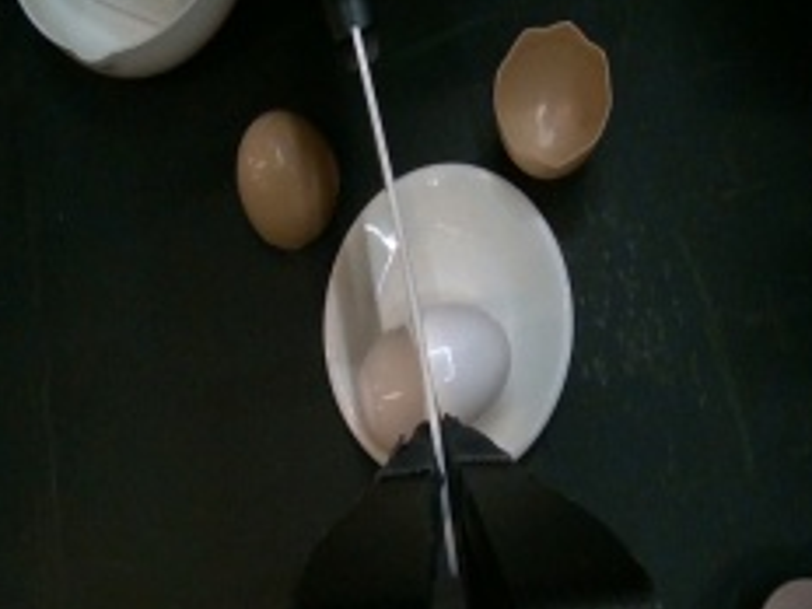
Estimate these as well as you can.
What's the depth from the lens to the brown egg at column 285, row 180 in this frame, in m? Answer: 0.226 m
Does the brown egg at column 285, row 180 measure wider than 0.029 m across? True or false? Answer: true
